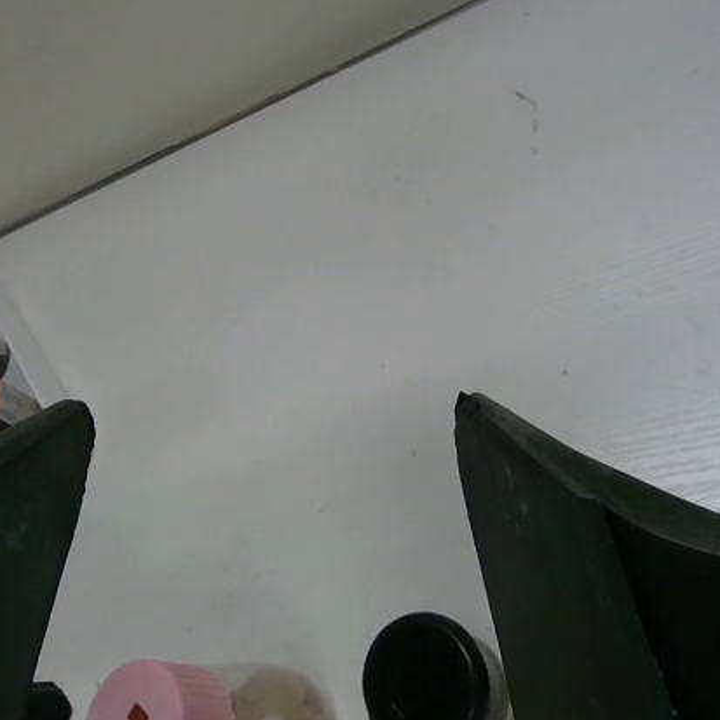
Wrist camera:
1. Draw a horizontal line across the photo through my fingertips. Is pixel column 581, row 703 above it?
No.
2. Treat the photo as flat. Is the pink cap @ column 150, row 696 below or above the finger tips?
Below.
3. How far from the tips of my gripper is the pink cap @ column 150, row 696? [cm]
Roughly 16.0cm.
